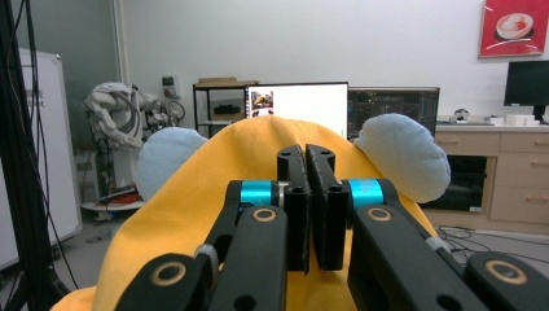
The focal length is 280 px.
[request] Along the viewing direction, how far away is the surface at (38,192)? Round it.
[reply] 1.1 meters
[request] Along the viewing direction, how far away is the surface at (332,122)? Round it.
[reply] 1.6 meters
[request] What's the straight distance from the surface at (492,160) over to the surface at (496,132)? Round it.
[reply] 0.2 meters
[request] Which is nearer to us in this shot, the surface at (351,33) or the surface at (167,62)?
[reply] The surface at (351,33)
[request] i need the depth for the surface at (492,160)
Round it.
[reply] 2.1 meters
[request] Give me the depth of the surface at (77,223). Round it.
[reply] 2.0 meters
